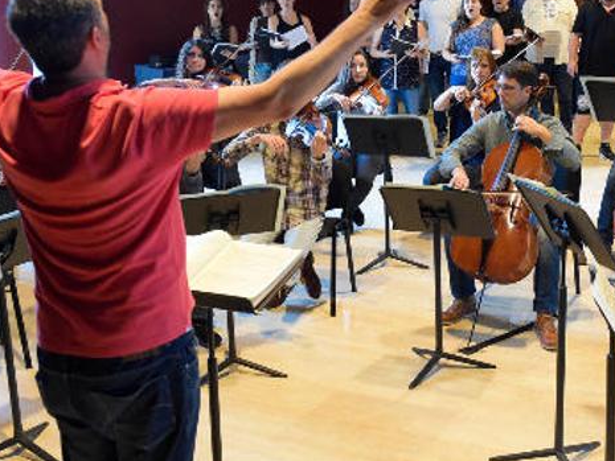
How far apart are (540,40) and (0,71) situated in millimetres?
7989

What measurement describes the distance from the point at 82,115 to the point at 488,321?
4221 millimetres

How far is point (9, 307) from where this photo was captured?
21.5 ft

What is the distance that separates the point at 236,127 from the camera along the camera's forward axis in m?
2.04

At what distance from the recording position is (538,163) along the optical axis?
5.62 meters

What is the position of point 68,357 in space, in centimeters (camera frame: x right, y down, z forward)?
(-49, 26, 231)

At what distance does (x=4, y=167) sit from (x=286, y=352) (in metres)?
3.62

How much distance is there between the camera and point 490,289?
652 cm

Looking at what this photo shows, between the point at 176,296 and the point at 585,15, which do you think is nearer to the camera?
the point at 176,296

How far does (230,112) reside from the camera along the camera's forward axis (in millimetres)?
2000

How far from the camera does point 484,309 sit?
6.18 meters

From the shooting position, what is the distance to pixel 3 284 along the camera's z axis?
4.60m

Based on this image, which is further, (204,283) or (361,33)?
(204,283)

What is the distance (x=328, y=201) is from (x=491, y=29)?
3004 millimetres

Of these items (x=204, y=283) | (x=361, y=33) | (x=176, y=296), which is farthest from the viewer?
(x=204, y=283)

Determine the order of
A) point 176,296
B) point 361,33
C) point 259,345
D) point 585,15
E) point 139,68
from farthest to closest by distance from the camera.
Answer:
1. point 139,68
2. point 585,15
3. point 259,345
4. point 176,296
5. point 361,33

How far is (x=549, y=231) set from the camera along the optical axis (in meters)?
4.11

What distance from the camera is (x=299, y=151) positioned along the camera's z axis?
20.5ft

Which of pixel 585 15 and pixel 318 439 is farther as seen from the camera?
pixel 585 15

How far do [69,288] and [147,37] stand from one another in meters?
11.1

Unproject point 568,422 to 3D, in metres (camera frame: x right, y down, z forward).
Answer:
(1.13, 0.83, 4.71)

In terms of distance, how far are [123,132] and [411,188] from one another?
304cm

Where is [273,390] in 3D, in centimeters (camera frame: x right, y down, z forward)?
(-16, 76, 526)
